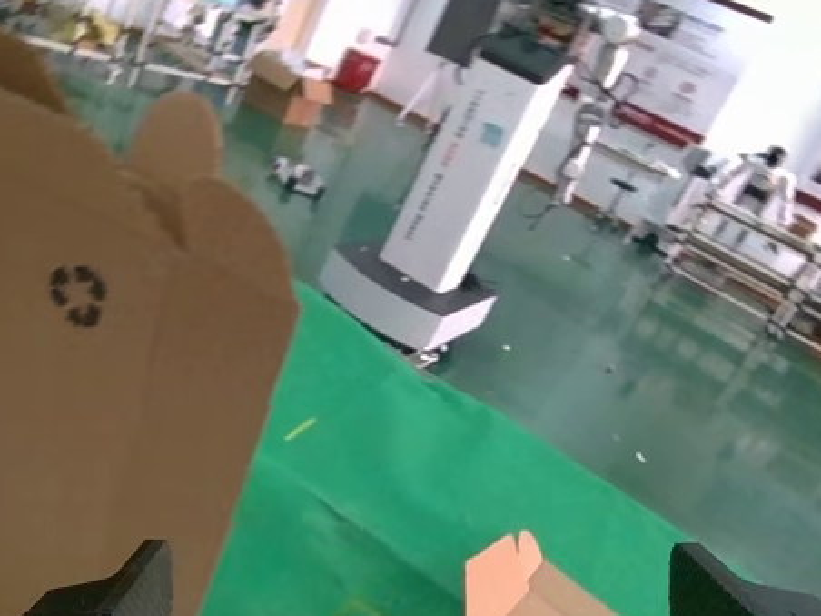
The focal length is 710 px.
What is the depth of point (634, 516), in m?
0.746
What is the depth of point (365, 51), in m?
6.646
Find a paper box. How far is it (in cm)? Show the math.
Position in the image: (280, 91)
Opposite edges: (252, 73), (322, 108)
Apparent size = sqrt((322 - 252)^2 + (108 - 73)^2) = 78 px
Physical size: about 56.6 cm
Distance from the camera = focal length * physical size / apparent size = 710 * 56.6 / 78 = 515.2 cm
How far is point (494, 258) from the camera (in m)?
4.345
